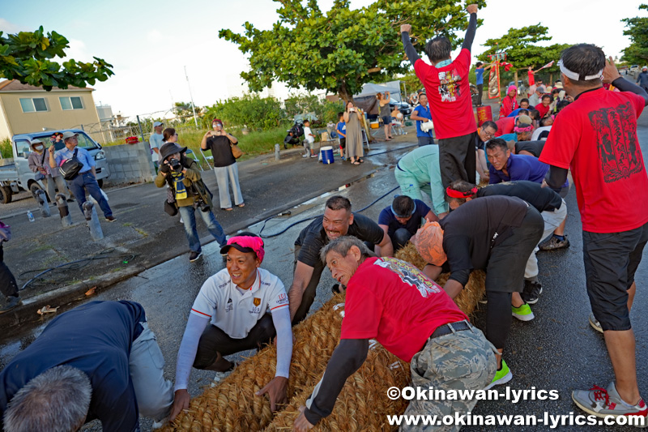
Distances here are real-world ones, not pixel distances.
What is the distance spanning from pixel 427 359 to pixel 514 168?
351 centimetres

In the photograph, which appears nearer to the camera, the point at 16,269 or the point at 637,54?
the point at 16,269

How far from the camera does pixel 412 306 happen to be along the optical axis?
6.75 feet

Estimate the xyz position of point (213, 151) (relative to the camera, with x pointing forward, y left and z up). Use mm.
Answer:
(8609, 2408, 1394)

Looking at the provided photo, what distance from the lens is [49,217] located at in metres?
10.5

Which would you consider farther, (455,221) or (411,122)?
(411,122)

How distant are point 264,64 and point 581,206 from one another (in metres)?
13.5

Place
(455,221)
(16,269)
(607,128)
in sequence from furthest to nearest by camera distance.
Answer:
(16,269)
(455,221)
(607,128)

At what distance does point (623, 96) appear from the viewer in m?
2.39

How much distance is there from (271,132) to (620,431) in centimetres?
2093

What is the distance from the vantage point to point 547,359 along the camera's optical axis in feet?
10.1

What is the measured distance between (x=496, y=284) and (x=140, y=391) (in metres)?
2.47

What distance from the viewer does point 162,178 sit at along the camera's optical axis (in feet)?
19.4

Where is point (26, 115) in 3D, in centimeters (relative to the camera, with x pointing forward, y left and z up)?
(3025, 2278, 769)

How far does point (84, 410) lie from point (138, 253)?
5.92 metres

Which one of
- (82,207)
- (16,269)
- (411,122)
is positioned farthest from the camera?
(411,122)

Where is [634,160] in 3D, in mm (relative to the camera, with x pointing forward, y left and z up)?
(2348, -1845, 332)

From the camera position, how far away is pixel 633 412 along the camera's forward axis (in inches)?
92.3

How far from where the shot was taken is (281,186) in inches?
435

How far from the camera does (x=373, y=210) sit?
782 centimetres

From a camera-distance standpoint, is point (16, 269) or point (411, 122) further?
point (411, 122)

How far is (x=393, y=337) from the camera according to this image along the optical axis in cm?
210

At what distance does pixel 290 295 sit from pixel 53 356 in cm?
191
